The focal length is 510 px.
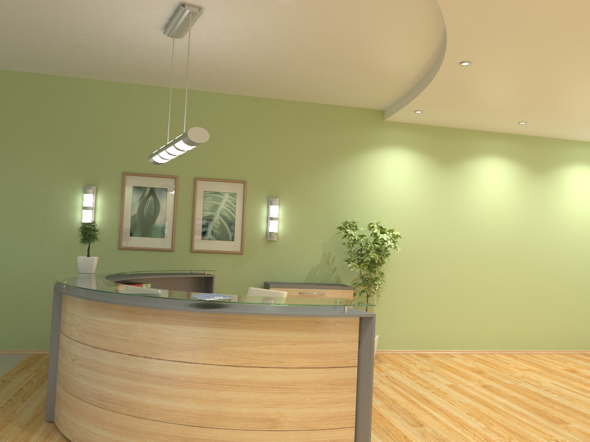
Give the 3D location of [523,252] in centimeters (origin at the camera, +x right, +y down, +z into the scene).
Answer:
(350, 48, 782)

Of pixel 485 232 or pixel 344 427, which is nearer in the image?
pixel 344 427

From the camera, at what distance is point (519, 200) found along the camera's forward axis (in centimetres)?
784

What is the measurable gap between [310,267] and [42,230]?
11.5 ft

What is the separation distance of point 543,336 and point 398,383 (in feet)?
11.2

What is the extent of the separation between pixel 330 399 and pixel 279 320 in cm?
61

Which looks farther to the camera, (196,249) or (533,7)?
(196,249)

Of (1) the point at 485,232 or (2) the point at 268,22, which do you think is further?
(1) the point at 485,232

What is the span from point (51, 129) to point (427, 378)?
5533 millimetres

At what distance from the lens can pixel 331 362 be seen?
10.7 ft

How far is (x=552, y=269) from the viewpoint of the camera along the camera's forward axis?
7.92m

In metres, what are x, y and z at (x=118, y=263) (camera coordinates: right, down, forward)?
(-2.26, 0.55, 6.56)

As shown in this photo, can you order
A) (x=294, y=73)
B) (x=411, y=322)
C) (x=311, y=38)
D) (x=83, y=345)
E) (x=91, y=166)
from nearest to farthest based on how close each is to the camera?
(x=83, y=345) → (x=311, y=38) → (x=294, y=73) → (x=91, y=166) → (x=411, y=322)

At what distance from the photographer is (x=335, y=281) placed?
7166mm

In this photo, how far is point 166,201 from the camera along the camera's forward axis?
6.71 metres

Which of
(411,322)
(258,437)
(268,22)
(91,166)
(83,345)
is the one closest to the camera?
(258,437)

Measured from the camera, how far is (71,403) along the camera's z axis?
370cm

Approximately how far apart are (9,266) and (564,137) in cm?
808

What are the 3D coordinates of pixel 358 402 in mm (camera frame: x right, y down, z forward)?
(416, 1184, 3338)

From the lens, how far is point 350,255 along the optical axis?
6.98 meters

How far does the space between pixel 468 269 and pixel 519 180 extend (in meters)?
1.62

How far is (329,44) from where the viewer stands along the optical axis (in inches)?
200

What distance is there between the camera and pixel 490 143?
305 inches
